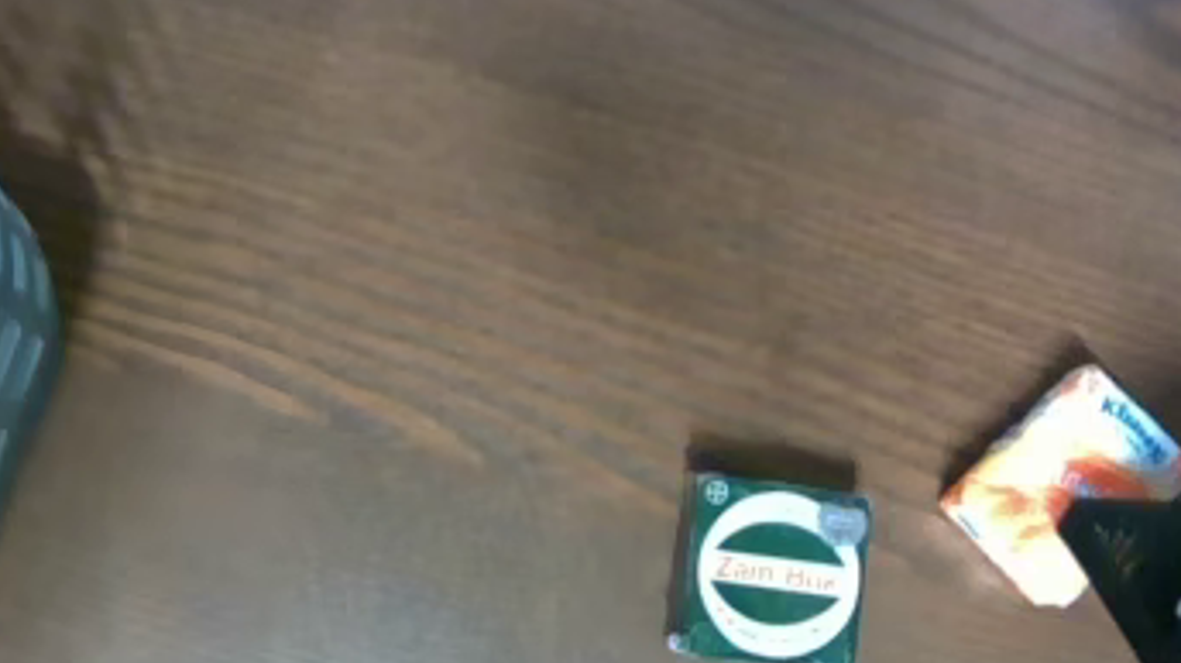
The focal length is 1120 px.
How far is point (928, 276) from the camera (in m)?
0.431
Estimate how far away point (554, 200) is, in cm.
42.6
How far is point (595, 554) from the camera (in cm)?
40.7
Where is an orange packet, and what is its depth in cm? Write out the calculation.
Pixel: (1090, 444)
Endpoints: (995, 561), (1146, 415)
Apparent size = sqrt((1146 - 995)^2 + (561 - 415)^2) = 210 px
Real size ≈ 7.5 cm
Distance = focal length * real size / apparent size = 1120 * 7.5 / 210 = 40.0 cm
